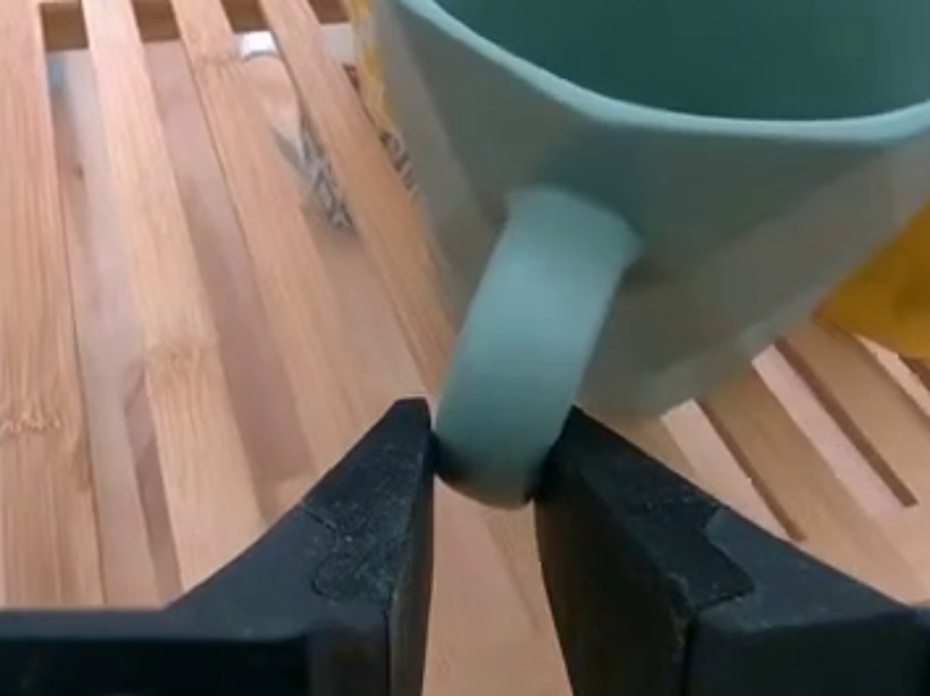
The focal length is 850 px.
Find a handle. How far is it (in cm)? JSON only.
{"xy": [568, 248], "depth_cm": 9.3}
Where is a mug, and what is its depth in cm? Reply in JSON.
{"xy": [734, 11], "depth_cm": 14.9}
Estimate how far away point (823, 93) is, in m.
0.143
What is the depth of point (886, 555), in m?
0.154
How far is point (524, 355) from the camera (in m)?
0.090
